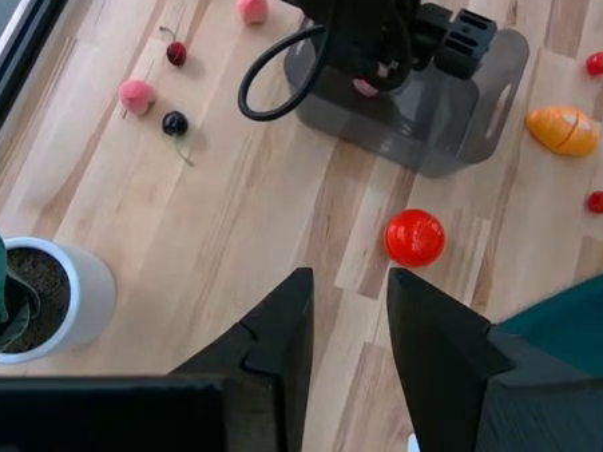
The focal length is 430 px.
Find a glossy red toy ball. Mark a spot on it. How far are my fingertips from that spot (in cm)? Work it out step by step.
Where the fingertips would meet: pixel (358, 291), depth ≈ 11.0 cm
Glossy red toy ball: pixel (415, 236), depth ≈ 39.2 cm
Ahead = object depth - fingertip depth = 39.2 - 11.0 = 28.2 cm
Right of the fingertips ≈ 7.7 cm
Down from the fingertips ≈ -0.1 cm
Straight-line distance = √(ahead² + right² + down²) = √(28.2² + 7.7² + (-0.1)²) = 29.2 cm
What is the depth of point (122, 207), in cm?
41.8
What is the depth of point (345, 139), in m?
0.44
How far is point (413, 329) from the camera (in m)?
0.09
